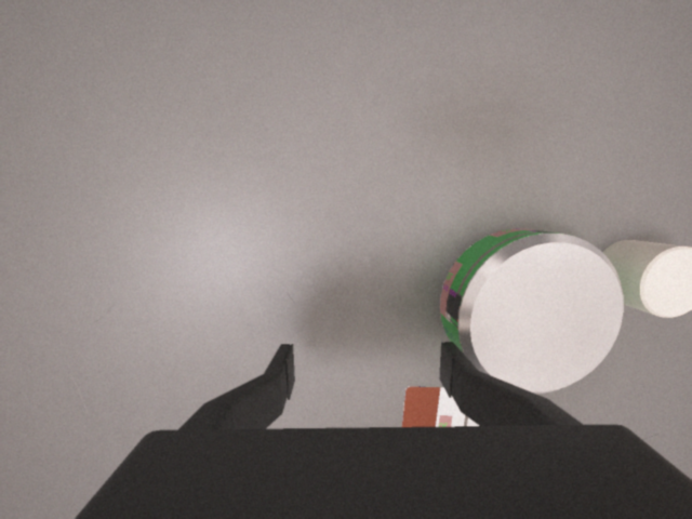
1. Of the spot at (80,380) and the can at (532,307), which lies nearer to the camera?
Should be the can at (532,307).
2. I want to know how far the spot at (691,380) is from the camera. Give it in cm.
Looks like 20.4 cm.
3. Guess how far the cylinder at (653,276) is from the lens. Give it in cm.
15.5 cm or so.
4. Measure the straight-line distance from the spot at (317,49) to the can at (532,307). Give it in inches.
Close to 6.6 in.
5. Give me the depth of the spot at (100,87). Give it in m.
I'd estimate 0.154 m.
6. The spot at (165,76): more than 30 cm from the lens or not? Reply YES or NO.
NO
